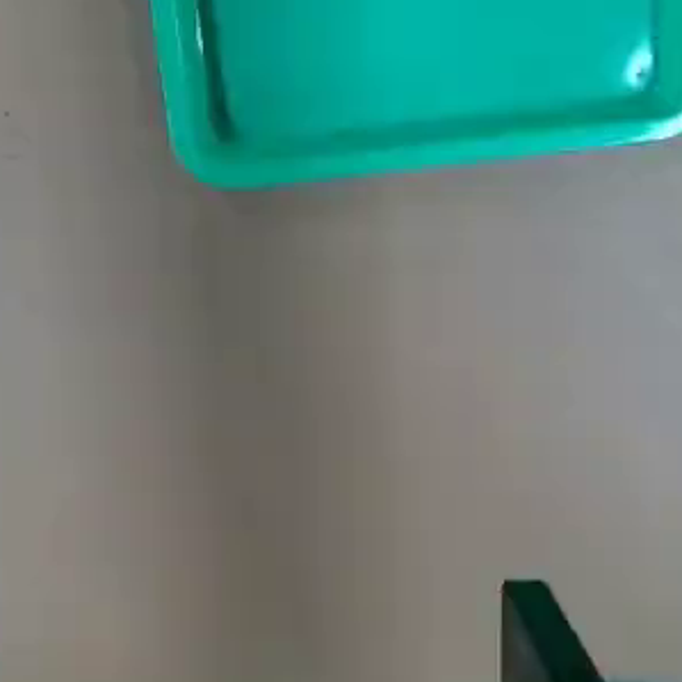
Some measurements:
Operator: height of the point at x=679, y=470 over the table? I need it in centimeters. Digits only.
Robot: 0.0
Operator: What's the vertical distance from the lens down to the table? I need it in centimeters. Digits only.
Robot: 56.3
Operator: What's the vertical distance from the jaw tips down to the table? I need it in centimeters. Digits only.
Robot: 42.5
